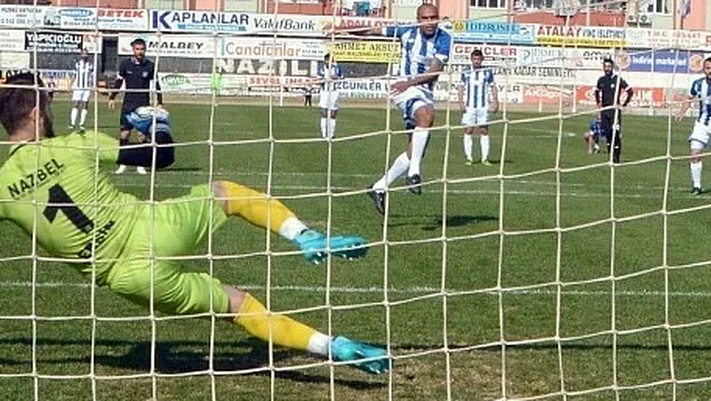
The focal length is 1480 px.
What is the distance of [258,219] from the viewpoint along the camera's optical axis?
23.0 feet

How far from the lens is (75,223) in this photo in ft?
22.0

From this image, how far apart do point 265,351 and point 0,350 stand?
1.41 meters

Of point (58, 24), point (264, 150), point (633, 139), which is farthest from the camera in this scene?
point (633, 139)

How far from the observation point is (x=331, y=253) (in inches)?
255

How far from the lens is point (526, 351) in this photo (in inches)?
313

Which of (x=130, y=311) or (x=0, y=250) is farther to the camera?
(x=0, y=250)

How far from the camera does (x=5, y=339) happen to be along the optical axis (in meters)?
8.14

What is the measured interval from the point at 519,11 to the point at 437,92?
9673 mm

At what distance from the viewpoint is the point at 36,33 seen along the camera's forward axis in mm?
6403

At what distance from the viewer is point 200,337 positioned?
8290 millimetres

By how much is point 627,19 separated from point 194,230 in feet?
7.48

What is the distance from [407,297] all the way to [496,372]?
6.97 feet

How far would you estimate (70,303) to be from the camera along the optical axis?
922 centimetres

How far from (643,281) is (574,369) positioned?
3.15 meters

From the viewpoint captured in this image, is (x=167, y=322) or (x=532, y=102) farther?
(x=532, y=102)

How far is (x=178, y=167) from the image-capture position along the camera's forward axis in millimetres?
21138

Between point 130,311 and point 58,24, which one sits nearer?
point 58,24

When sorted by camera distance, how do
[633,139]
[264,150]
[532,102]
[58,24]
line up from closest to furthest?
[58,24]
[532,102]
[264,150]
[633,139]

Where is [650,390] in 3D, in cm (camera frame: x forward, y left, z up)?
(712, -142, -92)

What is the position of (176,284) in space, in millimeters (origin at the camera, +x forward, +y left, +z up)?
(6713, 809, -381)

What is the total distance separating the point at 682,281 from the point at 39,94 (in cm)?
558

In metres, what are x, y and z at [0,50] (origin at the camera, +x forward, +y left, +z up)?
(6.99, 1.67, 0.71)
